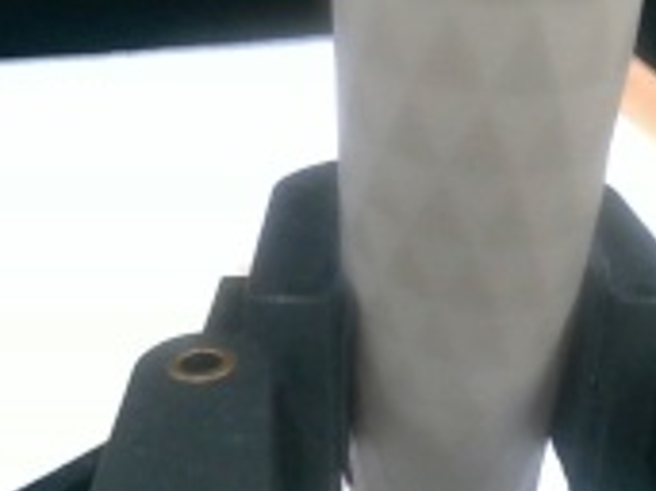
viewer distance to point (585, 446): 3.2 inches
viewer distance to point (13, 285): 11.8 inches
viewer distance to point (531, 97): 2.5 inches
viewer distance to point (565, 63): 2.5 inches
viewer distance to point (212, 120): 15.5 inches
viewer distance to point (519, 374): 3.2 inches
